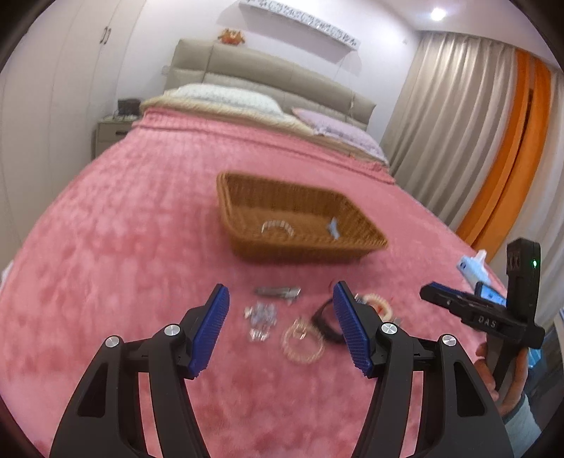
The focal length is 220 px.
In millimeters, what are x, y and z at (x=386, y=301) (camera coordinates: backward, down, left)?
(-316, 113, -172)

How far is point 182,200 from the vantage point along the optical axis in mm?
360

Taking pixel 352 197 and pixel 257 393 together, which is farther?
pixel 352 197

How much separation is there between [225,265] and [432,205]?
2029mm

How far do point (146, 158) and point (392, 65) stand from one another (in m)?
2.637

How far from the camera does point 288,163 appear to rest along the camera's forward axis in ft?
2.569

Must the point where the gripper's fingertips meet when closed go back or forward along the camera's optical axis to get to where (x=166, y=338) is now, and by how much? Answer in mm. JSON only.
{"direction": "back", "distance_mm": 64}

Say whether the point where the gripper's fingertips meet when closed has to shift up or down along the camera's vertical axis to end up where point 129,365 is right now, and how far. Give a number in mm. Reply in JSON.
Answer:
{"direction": "down", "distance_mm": 16}

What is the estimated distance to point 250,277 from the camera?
272 millimetres

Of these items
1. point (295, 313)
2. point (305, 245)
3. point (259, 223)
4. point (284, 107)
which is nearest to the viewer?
point (295, 313)

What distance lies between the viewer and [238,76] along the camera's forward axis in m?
1.325

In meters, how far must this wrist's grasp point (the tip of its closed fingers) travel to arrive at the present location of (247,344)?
0.104

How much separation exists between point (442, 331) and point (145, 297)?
46.3 cm

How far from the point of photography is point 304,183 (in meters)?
0.655

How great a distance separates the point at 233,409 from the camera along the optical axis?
5.24 inches

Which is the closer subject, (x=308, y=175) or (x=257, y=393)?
(x=257, y=393)

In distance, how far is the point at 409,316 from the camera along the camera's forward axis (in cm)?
30.0

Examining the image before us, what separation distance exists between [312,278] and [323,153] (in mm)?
1048

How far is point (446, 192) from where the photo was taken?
1505 mm

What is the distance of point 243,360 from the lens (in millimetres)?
177

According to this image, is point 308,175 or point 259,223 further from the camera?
point 308,175

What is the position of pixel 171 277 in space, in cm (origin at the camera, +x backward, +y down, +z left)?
(-22.5, 5.1, 12.8)

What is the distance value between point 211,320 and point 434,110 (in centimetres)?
248.3

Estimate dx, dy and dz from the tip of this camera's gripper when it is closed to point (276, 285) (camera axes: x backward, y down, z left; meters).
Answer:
(-0.144, 0.033, 0.008)

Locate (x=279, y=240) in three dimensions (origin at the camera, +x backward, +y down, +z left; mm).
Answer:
(-257, 8, 3)

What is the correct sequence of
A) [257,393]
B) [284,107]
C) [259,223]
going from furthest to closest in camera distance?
1. [284,107]
2. [259,223]
3. [257,393]

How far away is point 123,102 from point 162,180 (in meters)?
1.672
